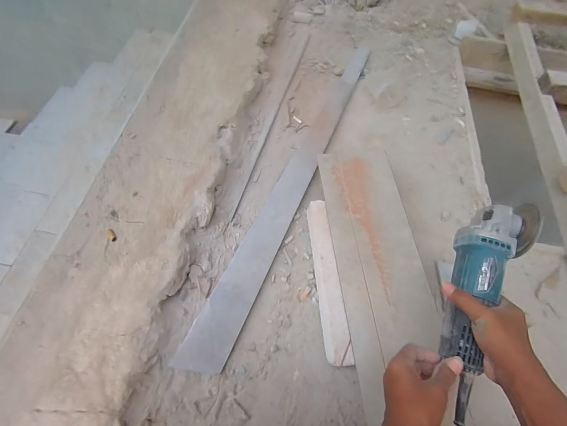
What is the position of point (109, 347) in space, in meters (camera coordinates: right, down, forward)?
(-0.301, 0.232, 0.479)

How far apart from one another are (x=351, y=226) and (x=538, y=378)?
1.174ft

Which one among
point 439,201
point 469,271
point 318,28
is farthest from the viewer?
point 318,28

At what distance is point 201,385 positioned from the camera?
1.696 feet

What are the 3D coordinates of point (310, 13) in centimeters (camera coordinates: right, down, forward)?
(10.6, -77.4, 107.9)

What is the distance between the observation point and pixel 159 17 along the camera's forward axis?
1.086 m

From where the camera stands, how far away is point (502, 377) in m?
0.327

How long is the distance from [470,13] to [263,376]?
4.835ft

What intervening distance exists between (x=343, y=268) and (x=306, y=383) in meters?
0.231

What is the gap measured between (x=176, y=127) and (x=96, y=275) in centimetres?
38.4

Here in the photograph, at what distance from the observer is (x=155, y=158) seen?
0.656 m

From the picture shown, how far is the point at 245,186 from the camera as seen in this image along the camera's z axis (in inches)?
28.18

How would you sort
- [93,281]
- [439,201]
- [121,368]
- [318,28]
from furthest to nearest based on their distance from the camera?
1. [318,28]
2. [439,201]
3. [93,281]
4. [121,368]

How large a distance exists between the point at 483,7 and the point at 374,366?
144.0 centimetres

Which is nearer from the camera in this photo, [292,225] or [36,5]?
[292,225]

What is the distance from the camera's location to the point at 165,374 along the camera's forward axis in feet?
1.651

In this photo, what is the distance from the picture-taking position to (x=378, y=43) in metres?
1.023

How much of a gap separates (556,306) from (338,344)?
20.50 inches

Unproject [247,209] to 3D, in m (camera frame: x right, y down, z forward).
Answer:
(-0.089, -0.009, 0.693)

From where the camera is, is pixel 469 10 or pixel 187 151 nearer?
pixel 187 151

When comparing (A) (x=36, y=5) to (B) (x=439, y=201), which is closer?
(B) (x=439, y=201)

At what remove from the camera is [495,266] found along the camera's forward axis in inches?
15.05

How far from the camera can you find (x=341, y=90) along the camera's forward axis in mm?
867
